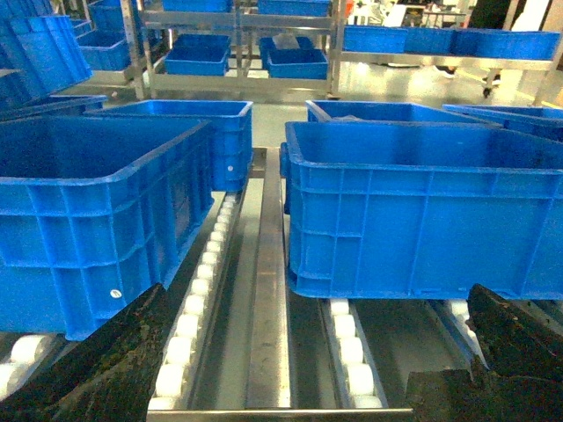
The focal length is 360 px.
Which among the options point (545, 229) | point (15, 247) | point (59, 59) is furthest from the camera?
point (59, 59)

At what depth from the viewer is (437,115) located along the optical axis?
91.3 cm

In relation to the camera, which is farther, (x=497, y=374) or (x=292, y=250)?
(x=292, y=250)

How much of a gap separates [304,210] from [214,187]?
0.443 m

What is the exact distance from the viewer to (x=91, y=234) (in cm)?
29.5

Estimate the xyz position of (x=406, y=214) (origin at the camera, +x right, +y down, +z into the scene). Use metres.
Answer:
(0.122, -0.004, 0.367)

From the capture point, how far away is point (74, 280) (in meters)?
0.311

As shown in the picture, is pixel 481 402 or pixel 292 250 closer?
pixel 481 402

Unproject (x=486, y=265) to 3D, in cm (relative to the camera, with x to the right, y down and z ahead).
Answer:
(22.4, 5.4, 39.8)

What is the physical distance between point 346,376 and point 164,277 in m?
0.238

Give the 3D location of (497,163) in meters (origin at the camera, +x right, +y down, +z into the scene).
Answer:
(0.392, -0.103, 0.662)

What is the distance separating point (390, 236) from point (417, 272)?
0.191 ft

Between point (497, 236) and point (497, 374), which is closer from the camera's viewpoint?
point (497, 374)

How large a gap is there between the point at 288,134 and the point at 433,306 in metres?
0.300

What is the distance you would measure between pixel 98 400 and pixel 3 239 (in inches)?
11.84

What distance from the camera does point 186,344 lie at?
0.344 meters

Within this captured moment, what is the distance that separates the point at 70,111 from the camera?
88.6 centimetres

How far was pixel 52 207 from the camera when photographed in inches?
11.02

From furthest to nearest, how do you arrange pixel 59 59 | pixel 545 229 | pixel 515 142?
pixel 59 59, pixel 515 142, pixel 545 229

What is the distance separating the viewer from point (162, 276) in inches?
16.44

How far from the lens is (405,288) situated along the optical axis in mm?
403

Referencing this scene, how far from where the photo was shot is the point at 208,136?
64.8 cm

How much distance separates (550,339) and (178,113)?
3.624 feet
